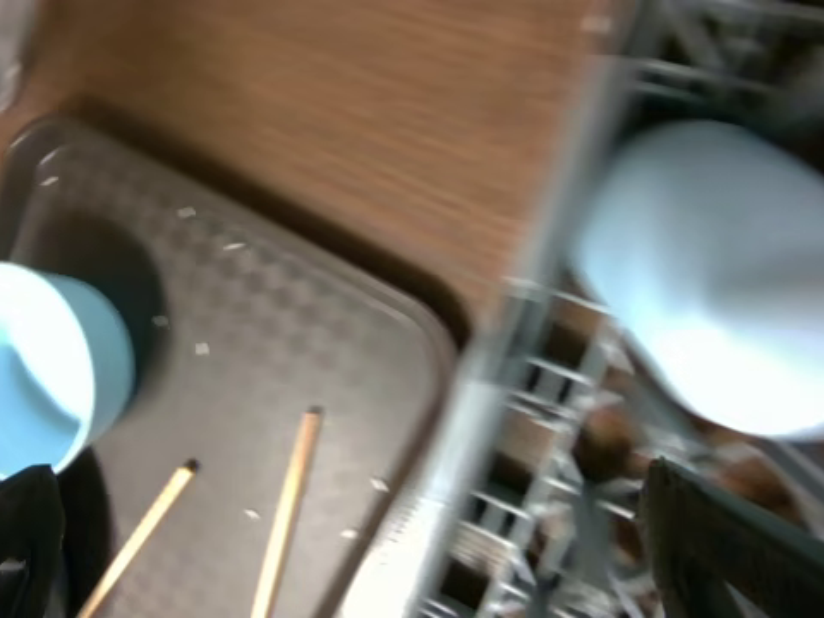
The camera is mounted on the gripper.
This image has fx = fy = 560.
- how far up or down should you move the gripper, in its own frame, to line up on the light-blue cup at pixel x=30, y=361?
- It's 10.8 centimetres down.
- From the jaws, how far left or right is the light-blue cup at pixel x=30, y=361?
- My estimate is 20.9 centimetres to the left.
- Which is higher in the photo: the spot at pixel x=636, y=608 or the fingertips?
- In the photo, the fingertips appear higher than the spot at pixel x=636, y=608.
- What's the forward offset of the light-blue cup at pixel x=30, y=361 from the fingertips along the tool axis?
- The light-blue cup at pixel x=30, y=361: 23.4 centimetres.
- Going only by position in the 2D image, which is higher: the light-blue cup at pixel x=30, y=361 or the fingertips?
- The light-blue cup at pixel x=30, y=361 is higher in the 2D image.
